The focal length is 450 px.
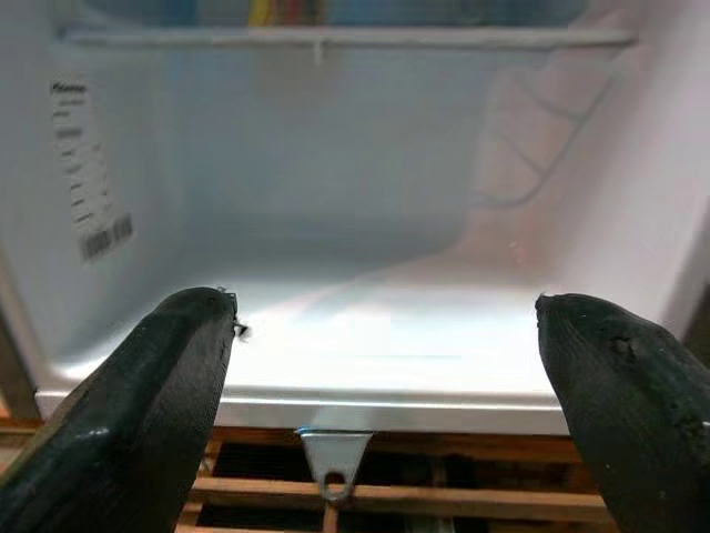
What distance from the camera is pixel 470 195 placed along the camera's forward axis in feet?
1.379

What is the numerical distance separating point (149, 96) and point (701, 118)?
361mm

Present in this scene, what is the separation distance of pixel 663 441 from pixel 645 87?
0.265 metres

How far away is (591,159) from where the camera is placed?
1.034ft

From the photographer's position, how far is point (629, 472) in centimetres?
6.9

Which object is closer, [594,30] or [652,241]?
[652,241]

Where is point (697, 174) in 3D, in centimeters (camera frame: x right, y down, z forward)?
(16.8, -4.0, 21.8)

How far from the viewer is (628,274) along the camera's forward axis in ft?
0.885

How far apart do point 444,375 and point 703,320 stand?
0.142m

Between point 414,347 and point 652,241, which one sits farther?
point 414,347

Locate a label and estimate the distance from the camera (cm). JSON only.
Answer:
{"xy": [94, 166], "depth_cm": 30.0}

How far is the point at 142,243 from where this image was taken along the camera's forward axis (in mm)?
357

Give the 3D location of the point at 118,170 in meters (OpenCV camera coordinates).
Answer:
(-0.169, -0.063, 0.324)

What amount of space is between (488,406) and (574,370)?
203 millimetres

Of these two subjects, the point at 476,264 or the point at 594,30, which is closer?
the point at 594,30

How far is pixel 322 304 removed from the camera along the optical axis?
36.3 centimetres

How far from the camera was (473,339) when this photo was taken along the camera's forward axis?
0.324m

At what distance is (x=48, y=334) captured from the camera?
27.3 centimetres
